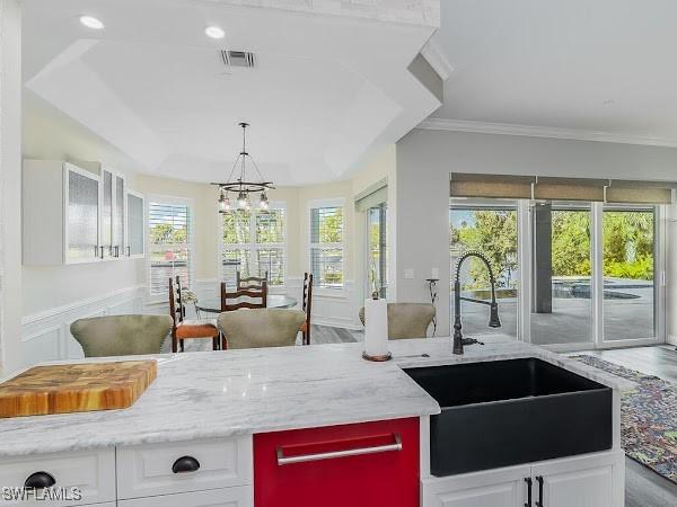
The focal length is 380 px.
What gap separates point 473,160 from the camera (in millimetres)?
4494

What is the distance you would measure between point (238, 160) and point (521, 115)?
4.24 meters

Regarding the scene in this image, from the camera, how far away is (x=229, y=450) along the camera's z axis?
3.78ft

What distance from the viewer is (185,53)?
2.86m

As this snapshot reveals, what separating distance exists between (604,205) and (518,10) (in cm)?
391

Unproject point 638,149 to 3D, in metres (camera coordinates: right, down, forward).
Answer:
(3.92, -1.37, 5.02)

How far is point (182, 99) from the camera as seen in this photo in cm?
376

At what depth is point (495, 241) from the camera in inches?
195

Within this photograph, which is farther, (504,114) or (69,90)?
(504,114)

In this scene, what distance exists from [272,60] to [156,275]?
4379mm

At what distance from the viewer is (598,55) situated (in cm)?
295

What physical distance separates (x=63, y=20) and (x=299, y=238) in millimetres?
5335

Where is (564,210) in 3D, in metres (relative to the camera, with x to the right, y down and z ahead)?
(3.02, -0.58, 5.13)

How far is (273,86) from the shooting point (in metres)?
3.48

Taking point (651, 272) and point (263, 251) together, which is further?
point (263, 251)

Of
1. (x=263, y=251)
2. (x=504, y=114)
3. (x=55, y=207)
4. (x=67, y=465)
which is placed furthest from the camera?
(x=263, y=251)

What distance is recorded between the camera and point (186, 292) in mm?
5532

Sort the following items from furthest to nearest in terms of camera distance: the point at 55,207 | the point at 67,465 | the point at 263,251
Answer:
the point at 263,251 > the point at 55,207 > the point at 67,465

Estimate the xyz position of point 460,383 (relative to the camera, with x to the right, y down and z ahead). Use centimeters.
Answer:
(58, 61, 181)

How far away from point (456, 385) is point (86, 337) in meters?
2.04

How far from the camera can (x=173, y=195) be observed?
633 cm

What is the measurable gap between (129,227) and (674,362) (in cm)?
672
